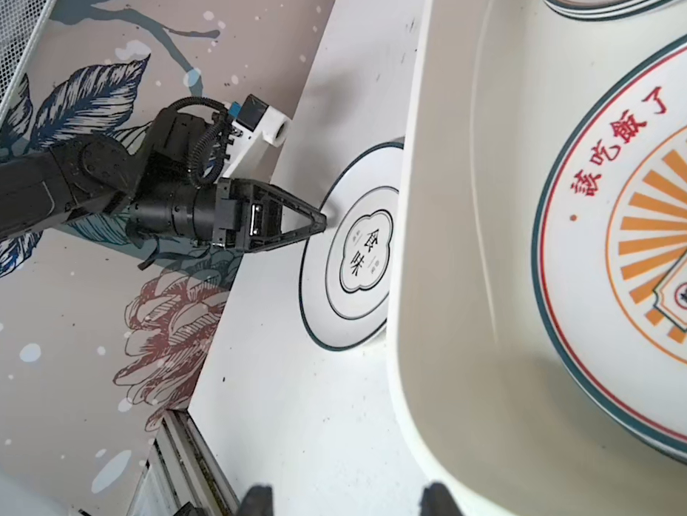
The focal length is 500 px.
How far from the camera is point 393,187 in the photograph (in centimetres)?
45.6

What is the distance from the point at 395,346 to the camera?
0.832 feet

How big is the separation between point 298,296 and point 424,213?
26.5 centimetres

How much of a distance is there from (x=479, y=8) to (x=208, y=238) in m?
0.307

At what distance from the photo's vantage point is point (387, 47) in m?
0.547

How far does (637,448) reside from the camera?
0.230 metres

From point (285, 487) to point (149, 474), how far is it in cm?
36.3

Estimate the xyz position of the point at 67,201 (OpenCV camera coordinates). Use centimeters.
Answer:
(-24.7, -4.9, 44.6)

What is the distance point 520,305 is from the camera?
11.72 inches

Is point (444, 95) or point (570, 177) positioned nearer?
point (570, 177)

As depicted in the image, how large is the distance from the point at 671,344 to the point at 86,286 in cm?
67.2

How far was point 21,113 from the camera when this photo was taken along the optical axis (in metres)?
0.612

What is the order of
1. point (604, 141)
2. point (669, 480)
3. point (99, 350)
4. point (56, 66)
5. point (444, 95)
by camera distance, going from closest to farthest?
point (669, 480), point (604, 141), point (444, 95), point (56, 66), point (99, 350)

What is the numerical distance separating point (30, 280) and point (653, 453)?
0.686 metres

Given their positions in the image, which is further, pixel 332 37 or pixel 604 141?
pixel 332 37

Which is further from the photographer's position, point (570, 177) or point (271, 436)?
point (271, 436)

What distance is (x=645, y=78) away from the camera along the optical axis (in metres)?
0.250

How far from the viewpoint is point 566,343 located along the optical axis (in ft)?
0.810

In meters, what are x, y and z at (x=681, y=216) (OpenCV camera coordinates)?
(0.155, -0.019, 0.228)

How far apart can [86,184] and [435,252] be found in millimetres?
341

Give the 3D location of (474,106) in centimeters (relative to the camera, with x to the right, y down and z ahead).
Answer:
(8.5, -9.3, 31.9)

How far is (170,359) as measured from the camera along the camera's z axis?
0.751 metres

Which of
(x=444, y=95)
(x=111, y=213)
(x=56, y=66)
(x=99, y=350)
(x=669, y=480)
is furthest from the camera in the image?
(x=99, y=350)
